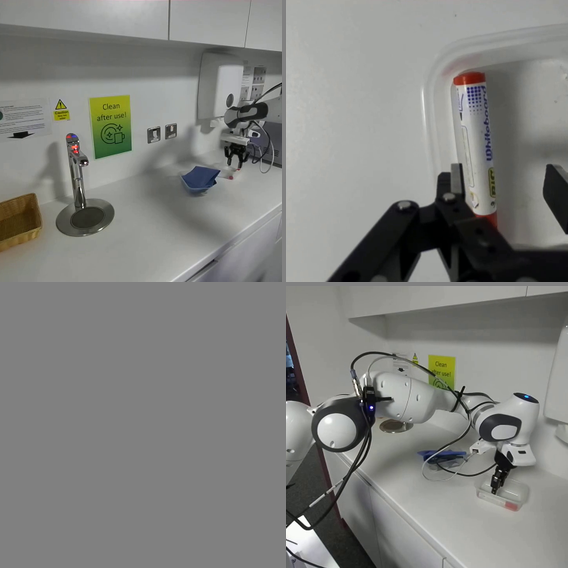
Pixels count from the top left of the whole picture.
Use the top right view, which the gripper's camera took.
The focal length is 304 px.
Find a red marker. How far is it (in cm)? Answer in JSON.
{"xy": [477, 139], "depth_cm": 20.1}
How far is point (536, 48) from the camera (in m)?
0.204
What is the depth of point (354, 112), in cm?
21.2
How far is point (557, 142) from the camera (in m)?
0.219
